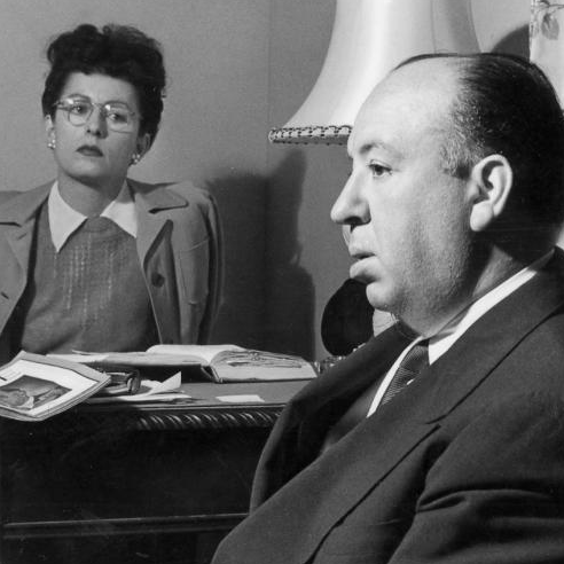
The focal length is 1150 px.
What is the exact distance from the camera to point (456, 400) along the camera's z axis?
805 mm

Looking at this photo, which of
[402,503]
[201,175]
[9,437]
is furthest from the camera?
[201,175]

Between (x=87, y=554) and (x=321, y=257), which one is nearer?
(x=87, y=554)

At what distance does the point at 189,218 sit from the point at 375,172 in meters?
1.18

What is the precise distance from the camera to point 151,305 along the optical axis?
196cm

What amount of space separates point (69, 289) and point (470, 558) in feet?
4.05

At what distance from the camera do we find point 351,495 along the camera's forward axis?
0.83 m

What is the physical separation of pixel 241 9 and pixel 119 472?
795 millimetres

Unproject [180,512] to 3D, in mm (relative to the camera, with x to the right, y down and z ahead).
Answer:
(-119, 271, 1354)

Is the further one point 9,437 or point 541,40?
point 9,437

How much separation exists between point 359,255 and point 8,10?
4.06ft

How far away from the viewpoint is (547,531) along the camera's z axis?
735 mm

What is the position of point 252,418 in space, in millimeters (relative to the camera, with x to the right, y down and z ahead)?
(-36, 164, 1388)

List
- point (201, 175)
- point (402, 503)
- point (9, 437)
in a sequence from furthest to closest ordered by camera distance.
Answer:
point (201, 175) → point (9, 437) → point (402, 503)

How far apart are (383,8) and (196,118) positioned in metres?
0.54

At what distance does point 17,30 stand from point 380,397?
4.00ft

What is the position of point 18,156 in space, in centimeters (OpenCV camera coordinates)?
(-46, -22, 196)

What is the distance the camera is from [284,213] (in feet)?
6.48

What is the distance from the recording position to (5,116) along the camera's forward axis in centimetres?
202

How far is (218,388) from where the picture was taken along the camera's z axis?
151 cm

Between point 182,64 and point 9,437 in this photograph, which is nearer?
point 9,437

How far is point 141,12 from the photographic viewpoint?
1.86 metres

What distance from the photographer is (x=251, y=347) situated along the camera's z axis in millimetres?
1939
